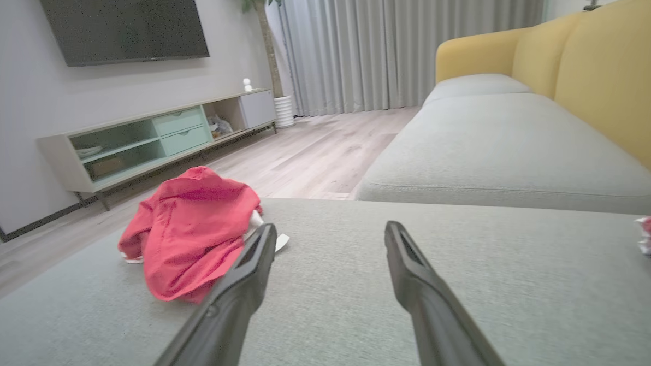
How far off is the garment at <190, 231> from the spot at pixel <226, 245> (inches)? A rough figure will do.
roughly 2 in
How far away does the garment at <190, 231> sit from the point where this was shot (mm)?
Depth: 310 mm.
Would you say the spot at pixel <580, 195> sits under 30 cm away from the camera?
No
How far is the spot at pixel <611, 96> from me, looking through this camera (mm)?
724 mm.
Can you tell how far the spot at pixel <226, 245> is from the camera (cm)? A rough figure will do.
About 31 cm from the camera.
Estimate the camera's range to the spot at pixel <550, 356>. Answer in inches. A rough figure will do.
I'd estimate 6 in.
